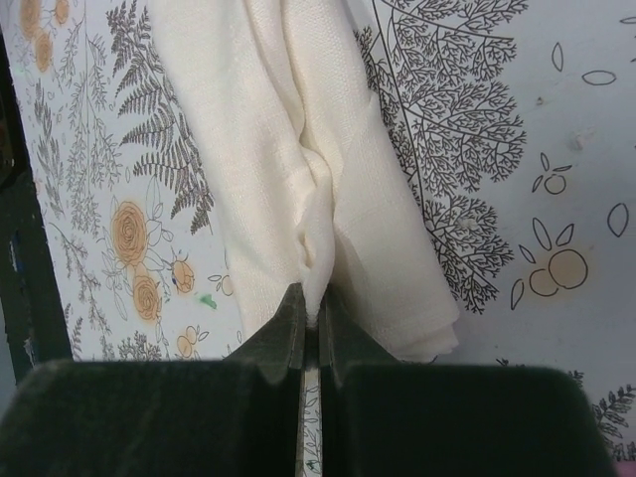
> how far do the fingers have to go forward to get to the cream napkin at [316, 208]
0.022 m
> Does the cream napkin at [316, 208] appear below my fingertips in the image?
no
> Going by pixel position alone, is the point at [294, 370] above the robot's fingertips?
no
